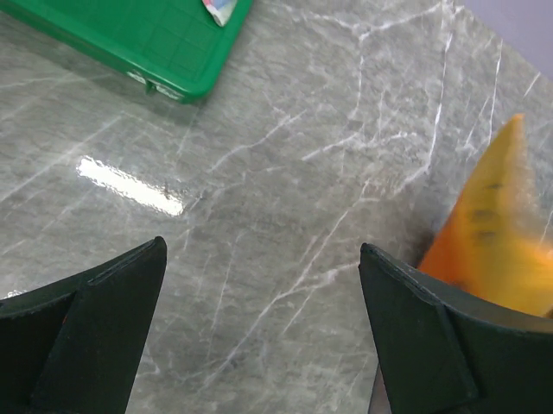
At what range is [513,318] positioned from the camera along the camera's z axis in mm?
71

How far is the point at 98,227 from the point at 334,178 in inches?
9.61

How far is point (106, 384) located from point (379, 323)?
0.299 feet

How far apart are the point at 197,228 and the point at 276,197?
0.289 ft

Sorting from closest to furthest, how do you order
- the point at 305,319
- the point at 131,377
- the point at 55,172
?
1. the point at 131,377
2. the point at 55,172
3. the point at 305,319

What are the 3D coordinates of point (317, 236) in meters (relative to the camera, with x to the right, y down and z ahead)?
(0.046, 0.030, 0.369)

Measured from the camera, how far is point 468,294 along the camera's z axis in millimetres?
90

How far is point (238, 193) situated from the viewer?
342 mm

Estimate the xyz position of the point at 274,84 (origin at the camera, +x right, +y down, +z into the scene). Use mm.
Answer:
(-1, -136, 367)

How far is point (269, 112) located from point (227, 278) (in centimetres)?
17.8

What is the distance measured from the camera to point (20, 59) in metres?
0.284

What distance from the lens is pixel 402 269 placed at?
0.109 meters

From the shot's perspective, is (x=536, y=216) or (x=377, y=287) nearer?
(x=377, y=287)

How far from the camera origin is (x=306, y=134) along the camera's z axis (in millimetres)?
375

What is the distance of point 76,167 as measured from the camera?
0.292 metres

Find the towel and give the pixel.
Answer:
(501, 241)

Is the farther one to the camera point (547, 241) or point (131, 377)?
point (547, 241)

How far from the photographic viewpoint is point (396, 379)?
0.105 meters
